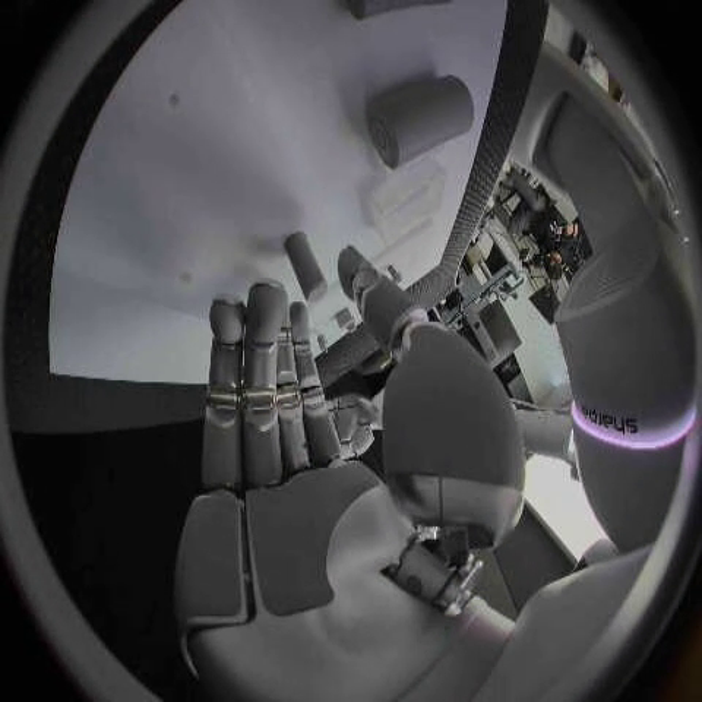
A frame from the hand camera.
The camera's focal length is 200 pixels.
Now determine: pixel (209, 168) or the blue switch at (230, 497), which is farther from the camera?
Not found
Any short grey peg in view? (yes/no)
Yes
